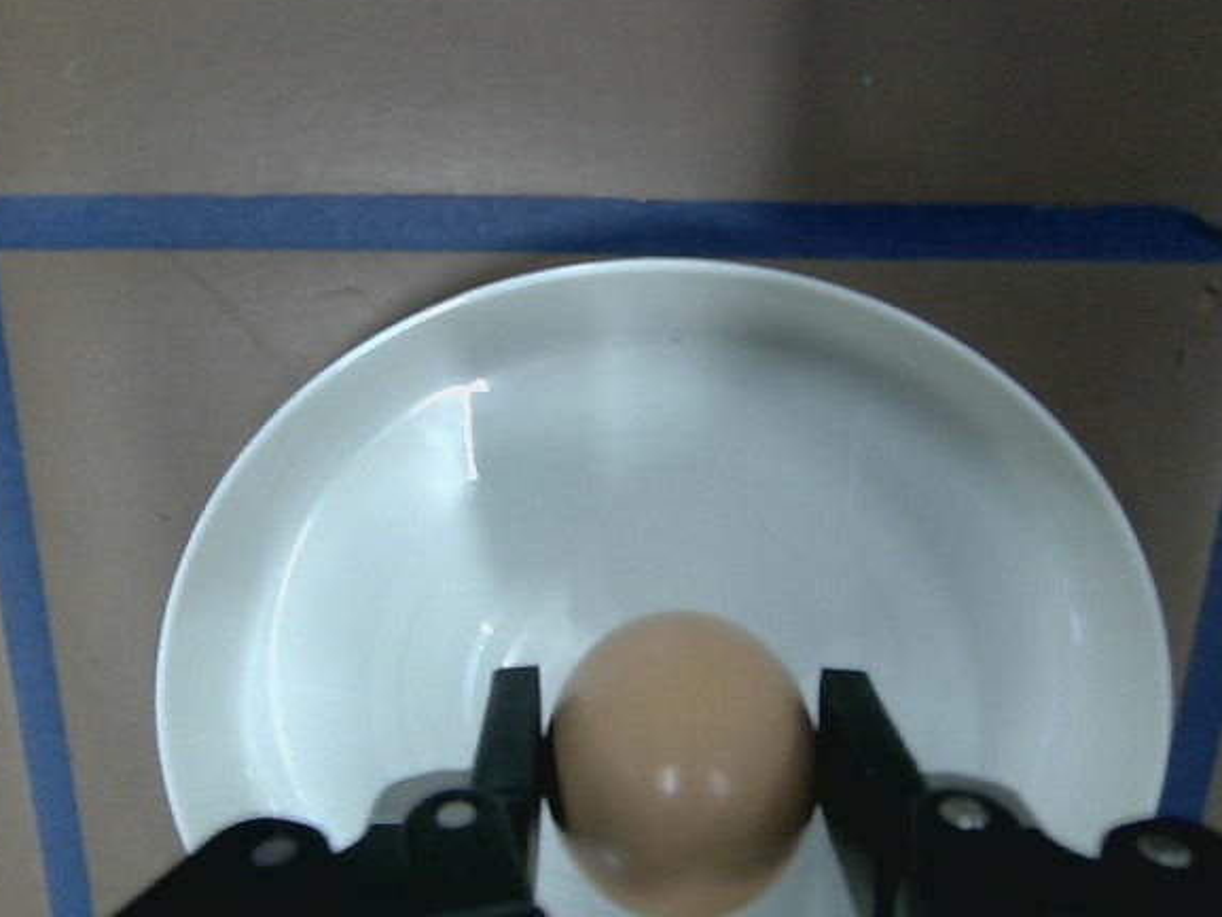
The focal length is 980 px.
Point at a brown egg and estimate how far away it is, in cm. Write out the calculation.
Pixel: (683, 759)
Opposite edges: (553, 764), (812, 764)
Apparent span = 812 − 553 = 259 px
Physical span ≈ 3.5 cm
Depth = focal length × physical span / apparent span = 980 × 3.5 / 259 = 13.2 cm
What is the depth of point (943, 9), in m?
0.162
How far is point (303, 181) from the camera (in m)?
0.174
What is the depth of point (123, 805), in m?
0.212
